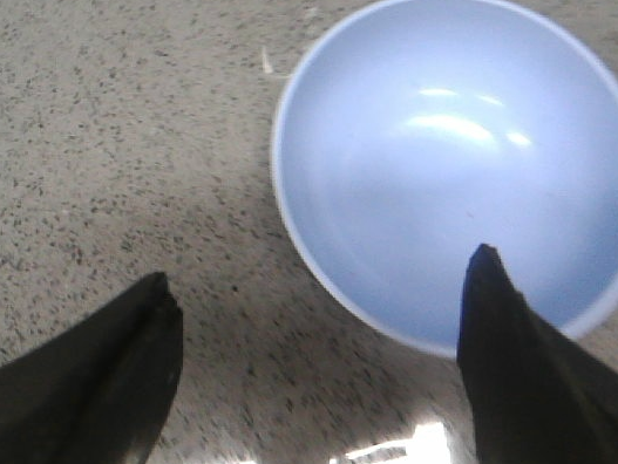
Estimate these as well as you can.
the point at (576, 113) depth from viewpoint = 22.2 centimeters
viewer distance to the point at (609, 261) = 19.9 centimeters
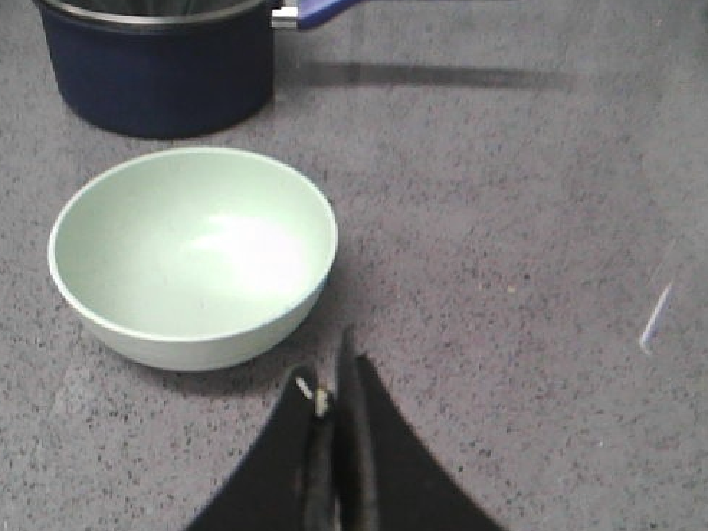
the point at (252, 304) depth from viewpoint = 36.9 centimeters
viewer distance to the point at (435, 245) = 41.0 centimeters
